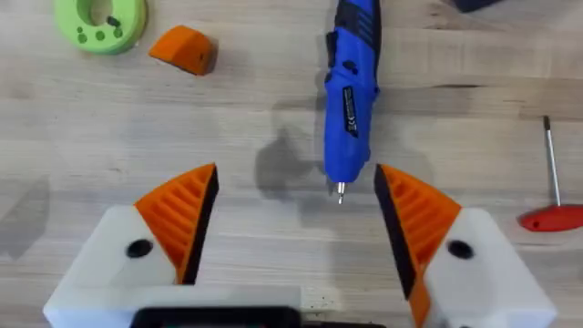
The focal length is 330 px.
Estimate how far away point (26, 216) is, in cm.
38.8
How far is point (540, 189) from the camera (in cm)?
37.1
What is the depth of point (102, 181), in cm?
38.1
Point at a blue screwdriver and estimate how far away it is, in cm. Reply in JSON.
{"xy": [352, 41], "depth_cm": 32.0}
